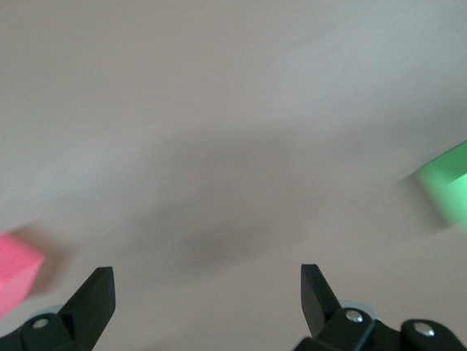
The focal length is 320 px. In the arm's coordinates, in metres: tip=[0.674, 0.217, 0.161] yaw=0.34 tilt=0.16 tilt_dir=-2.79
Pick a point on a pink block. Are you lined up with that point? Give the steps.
Pink block: pixel (2, 265)
Where the gripper would land: (242, 195)
Gap right in the picture ≈ -0.252 m
Gap up in the picture ≈ -0.073 m
Picture right, in the arm's axes = (cos(yaw), sin(yaw)) = (cos(0.34), sin(0.34)) = (0.943, 0.333)
Picture up, in the arm's axes = (-sin(yaw), cos(yaw)) = (-0.333, 0.943)
Move = gap right × picture right + gap up × picture up = -0.252 × (0.943, 0.333) + (-0.073) × (-0.333, 0.943) = (-0.213, -0.153) m
Goal = tip + move = (0.674, 0.217) + (-0.213, -0.153) = (0.461, 0.064) m
Length of the move = √((-0.213)² + (-0.153)²) = 0.262 m
Lined up (within 0.02 m)? 0.262 ≥ 0.02, so no
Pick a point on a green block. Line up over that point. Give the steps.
Green block: pixel (455, 179)
Where the gripper would land: (242, 195)
Gap right in the picture ≈ 0.173 m
Gap up in the picture ≈ 0.030 m
Picture right, in the arm's axes = (cos(yaw), sin(yaw)) = (cos(0.34), sin(0.34)) = (0.943, 0.333)
Picture up, in the arm's axes = (-sin(yaw), cos(yaw)) = (-0.333, 0.943)
Move = gap right × picture right + gap up × picture up = 0.173 × (0.943, 0.333) + 0.030 × (-0.333, 0.943) = (0.153, 0.086) m
Goal = tip + move = (0.674, 0.217) + (0.153, 0.086) = (0.827, 0.303) m
Length of the move = √(0.153² + 0.086²) = 0.176 m
Already lined up (within 0.02 m)? 0.176 ≥ 0.02, so no
